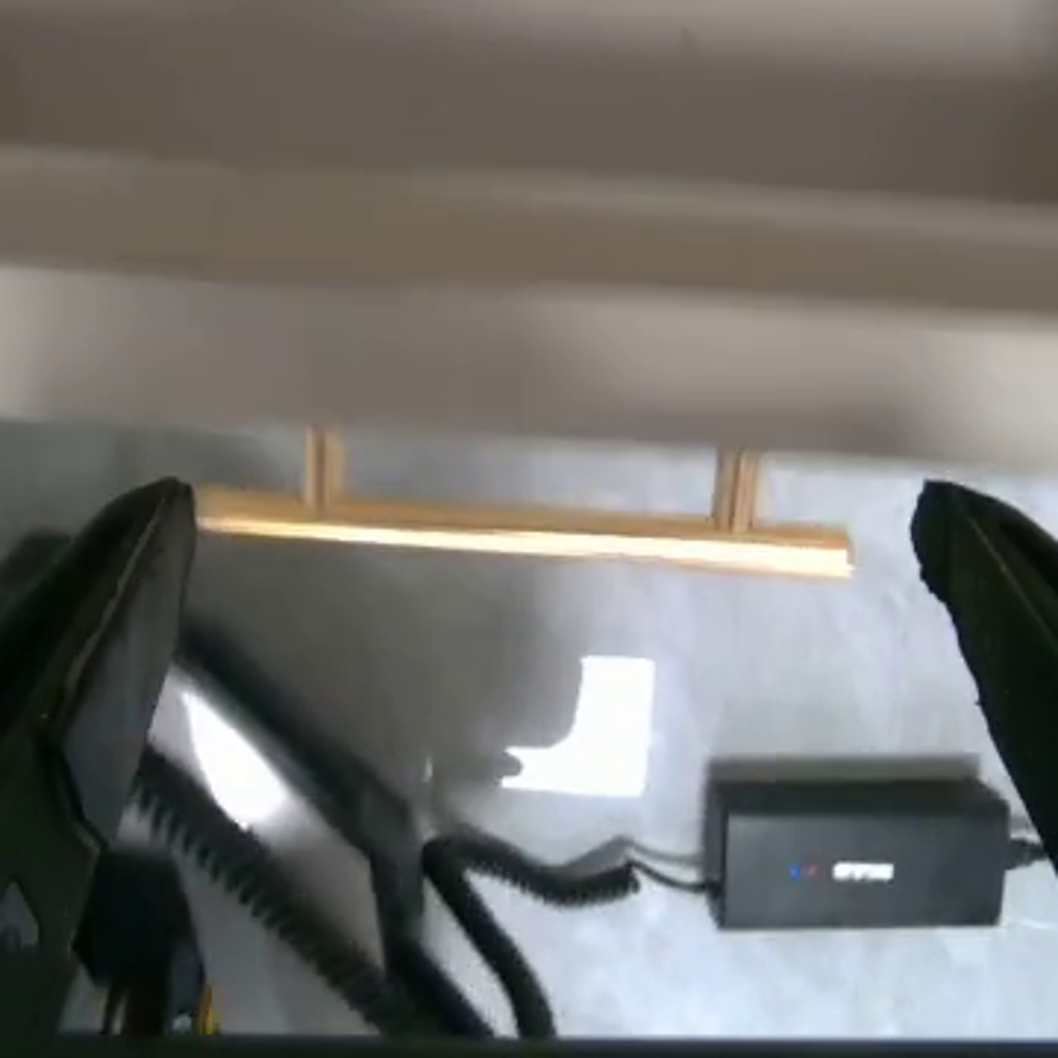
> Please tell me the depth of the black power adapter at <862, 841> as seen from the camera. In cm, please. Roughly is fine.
Approximately 71 centimetres
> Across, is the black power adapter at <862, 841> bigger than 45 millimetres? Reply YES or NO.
YES
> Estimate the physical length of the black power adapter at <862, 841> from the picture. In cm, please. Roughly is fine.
Approximately 23 centimetres
